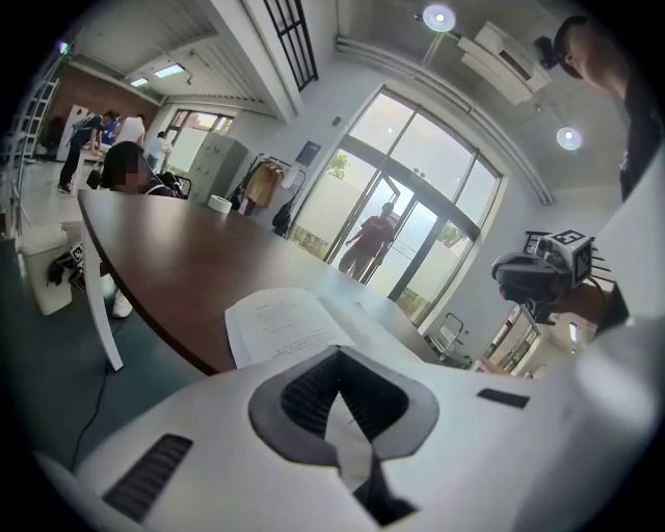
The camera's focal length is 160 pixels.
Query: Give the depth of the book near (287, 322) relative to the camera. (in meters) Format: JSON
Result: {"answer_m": 0.222}
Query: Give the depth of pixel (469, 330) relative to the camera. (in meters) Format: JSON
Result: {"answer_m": 2.790}
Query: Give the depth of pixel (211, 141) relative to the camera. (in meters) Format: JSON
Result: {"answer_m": 2.096}
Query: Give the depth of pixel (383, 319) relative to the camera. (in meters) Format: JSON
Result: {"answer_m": 0.550}
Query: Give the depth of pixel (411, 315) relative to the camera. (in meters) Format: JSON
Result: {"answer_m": 3.251}
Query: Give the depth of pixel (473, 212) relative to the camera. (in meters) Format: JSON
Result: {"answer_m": 2.713}
